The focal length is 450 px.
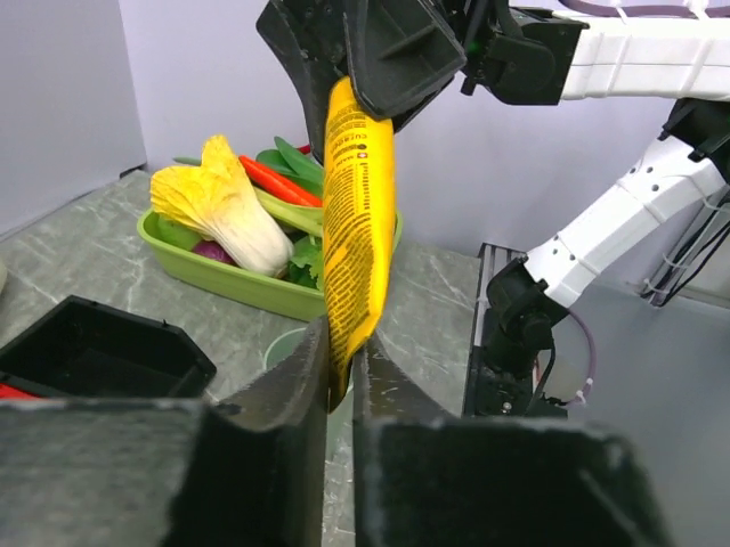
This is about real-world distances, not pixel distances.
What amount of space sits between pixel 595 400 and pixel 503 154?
400 millimetres

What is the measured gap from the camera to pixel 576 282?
48.3cm

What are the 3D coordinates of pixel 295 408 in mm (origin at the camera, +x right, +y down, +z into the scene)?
(-11, 22, 76)

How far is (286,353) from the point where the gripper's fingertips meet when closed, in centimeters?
29.3

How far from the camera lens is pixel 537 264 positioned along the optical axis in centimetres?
50.5

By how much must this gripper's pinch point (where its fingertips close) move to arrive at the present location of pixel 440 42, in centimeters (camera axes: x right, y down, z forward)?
(4.4, -13.4, 7.2)

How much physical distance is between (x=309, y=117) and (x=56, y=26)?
0.707 meters

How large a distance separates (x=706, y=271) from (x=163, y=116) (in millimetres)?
1042

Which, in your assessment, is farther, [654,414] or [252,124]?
[252,124]

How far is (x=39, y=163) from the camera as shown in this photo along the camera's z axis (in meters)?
0.723

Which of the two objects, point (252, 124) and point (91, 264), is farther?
point (252, 124)

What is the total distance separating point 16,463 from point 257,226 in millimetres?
566

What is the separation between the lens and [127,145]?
872mm

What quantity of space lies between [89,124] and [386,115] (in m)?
0.802

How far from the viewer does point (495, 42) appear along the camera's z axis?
29.8 centimetres

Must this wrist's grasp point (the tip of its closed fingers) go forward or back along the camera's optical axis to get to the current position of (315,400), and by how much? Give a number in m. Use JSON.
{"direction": "back", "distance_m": 0.068}

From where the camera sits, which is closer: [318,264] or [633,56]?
[633,56]

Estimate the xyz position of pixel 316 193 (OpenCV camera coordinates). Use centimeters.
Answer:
(-7.4, -13.1, 70.3)

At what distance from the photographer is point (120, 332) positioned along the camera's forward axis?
0.493 meters

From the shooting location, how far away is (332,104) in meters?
0.193

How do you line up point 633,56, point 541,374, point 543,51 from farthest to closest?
point 541,374 → point 633,56 → point 543,51

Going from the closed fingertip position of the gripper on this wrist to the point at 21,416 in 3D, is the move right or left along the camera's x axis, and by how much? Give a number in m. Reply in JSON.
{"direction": "left", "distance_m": 0.020}

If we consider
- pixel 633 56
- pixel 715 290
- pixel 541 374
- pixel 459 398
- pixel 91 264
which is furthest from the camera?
pixel 715 290

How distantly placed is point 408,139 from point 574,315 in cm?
39.2

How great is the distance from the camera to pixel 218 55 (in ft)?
2.494

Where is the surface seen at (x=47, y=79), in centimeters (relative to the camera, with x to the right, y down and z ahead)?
(-49.3, -30.8, 68.8)

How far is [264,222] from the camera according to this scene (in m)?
0.587
